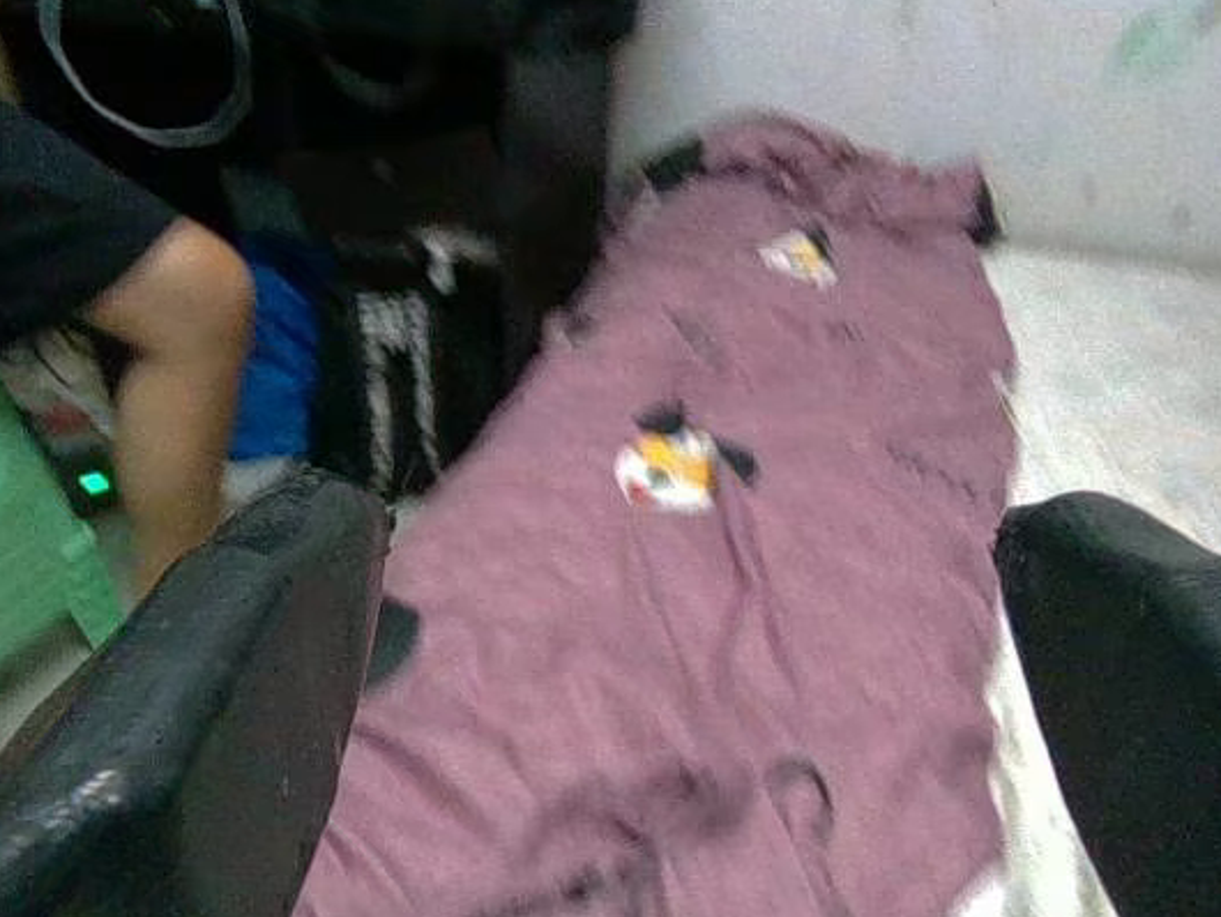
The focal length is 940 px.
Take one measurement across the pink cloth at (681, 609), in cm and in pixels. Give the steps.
Actual size ~ 39.8 cm
Edges: (409, 534), (979, 693)
Size in pixels = sqrt((979 - 409)**2 + (693 - 534)**2) = 592 px
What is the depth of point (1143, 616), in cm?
7.6
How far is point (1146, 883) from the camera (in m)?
0.077
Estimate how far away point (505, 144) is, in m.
1.090
